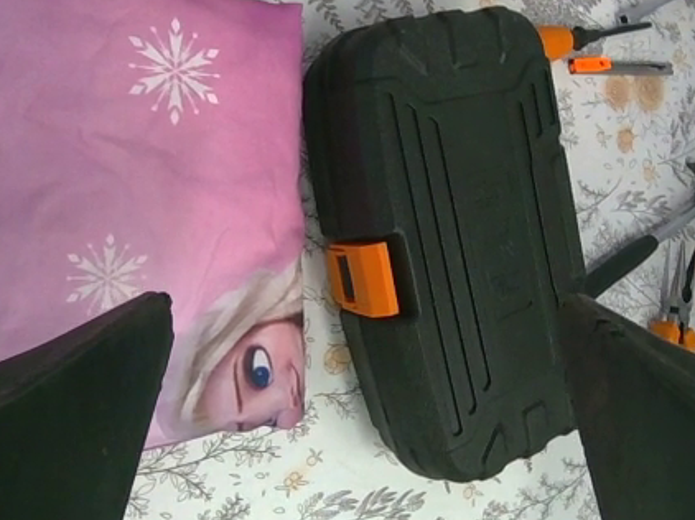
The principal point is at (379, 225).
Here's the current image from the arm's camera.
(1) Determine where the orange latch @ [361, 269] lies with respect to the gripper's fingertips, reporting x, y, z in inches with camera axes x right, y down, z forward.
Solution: (-0.2, 0.1, 6.5)
